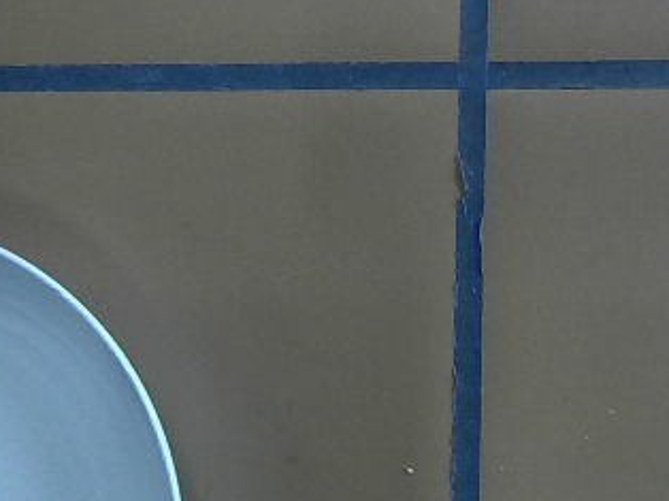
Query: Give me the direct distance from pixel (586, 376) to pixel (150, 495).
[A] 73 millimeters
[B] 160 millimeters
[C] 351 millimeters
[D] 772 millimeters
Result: [B]
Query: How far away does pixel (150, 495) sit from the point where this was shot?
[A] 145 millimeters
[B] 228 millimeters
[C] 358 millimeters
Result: [C]
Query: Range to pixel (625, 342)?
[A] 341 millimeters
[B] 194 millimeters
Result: [A]
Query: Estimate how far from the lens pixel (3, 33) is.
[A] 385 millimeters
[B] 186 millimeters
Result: [A]
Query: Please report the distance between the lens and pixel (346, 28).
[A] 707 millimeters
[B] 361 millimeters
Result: [B]
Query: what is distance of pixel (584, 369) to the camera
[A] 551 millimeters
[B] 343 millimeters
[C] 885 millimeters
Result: [B]
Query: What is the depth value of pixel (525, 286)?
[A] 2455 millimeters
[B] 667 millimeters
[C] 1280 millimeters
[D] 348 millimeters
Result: [D]
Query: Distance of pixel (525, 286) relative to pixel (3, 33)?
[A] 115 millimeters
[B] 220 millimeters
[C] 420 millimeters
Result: [B]
